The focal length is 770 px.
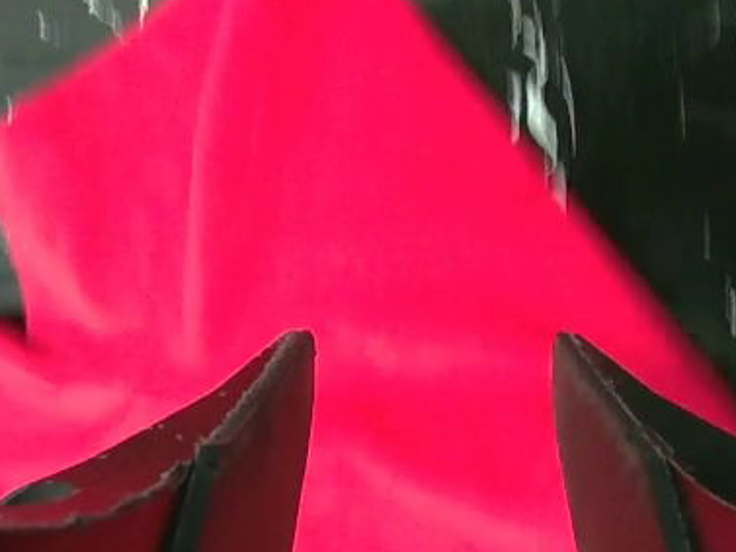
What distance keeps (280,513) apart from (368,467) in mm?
113

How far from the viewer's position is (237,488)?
0.10 meters

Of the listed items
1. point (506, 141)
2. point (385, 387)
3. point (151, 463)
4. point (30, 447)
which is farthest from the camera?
point (30, 447)

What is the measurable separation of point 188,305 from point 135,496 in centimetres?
16.7

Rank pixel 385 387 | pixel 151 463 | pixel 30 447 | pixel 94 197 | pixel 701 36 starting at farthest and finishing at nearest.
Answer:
pixel 30 447, pixel 94 197, pixel 385 387, pixel 701 36, pixel 151 463

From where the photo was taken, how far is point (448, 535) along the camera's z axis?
0.23 meters

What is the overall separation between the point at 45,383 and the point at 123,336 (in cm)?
4.2

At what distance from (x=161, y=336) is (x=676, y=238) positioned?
0.16m

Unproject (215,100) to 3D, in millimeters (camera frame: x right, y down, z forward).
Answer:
(-41, -48, 212)

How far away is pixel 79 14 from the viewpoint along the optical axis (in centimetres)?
23.4

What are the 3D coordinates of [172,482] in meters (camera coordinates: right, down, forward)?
(-0.020, 0.021, 0.081)

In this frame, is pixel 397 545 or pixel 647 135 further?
pixel 397 545

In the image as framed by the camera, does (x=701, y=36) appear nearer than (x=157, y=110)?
Yes

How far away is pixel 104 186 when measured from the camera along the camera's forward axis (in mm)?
244

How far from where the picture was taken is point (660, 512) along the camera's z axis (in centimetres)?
7.5

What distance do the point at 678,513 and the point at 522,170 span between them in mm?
128

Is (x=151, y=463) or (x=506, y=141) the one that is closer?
(x=151, y=463)

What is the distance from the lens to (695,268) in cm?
17.7

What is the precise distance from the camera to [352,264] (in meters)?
0.21

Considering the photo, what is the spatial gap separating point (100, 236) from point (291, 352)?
13.8 centimetres

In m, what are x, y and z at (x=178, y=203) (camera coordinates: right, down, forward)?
(-0.056, -0.022, 0.234)

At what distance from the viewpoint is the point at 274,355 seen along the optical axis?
131 mm

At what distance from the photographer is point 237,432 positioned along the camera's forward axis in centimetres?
9.8
